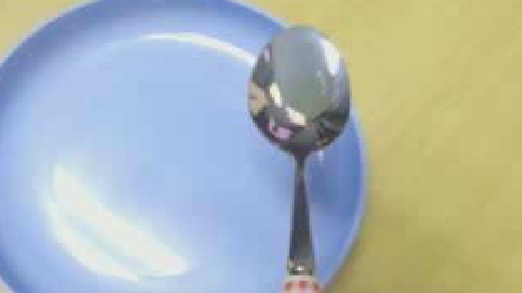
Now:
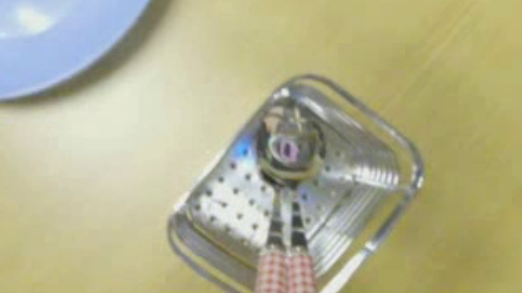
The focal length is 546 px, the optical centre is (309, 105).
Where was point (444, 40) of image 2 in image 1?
out of view
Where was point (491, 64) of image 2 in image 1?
out of view
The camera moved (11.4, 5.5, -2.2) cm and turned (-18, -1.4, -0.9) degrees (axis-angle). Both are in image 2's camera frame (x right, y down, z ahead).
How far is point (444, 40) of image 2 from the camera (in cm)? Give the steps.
Match in image 1: out of view, so can't triangulate
Estimated depth ~ 36.0 cm
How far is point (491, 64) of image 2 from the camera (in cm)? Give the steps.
Match in image 1: out of view, so can't triangulate
Estimated depth ~ 36.4 cm
